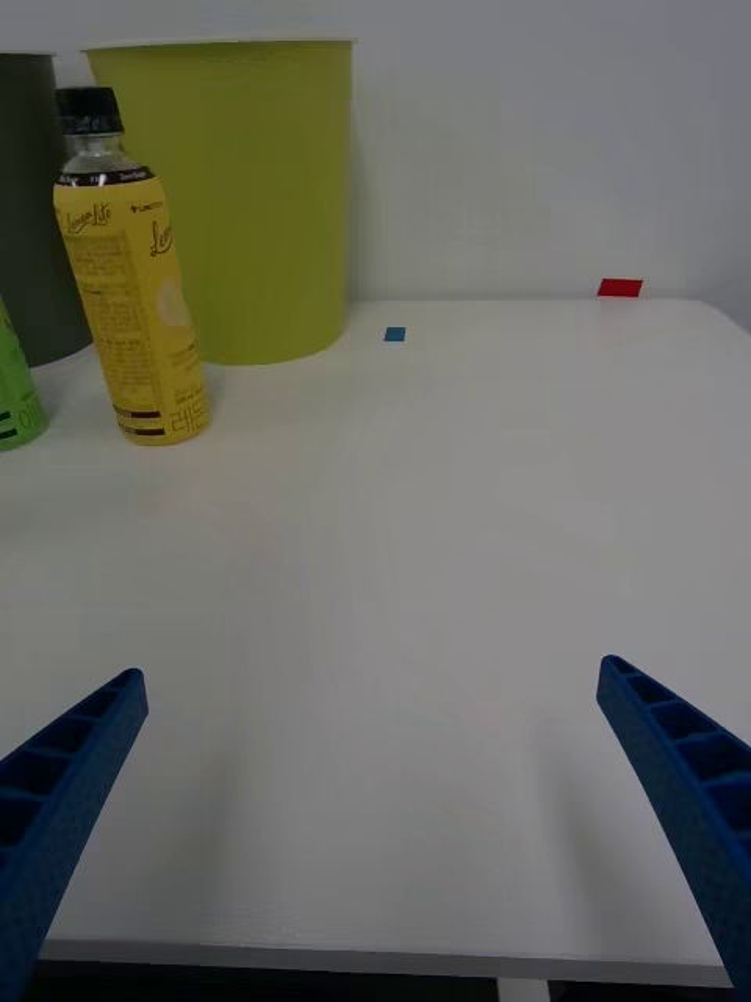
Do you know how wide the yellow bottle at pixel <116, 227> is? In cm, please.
5.9
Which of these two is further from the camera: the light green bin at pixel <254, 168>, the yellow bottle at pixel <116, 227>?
light green bin
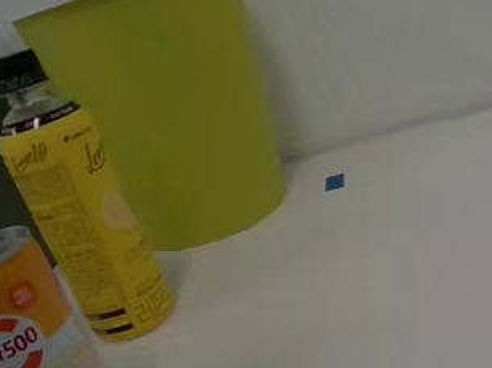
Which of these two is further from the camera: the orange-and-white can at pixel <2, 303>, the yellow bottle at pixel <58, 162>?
yellow bottle
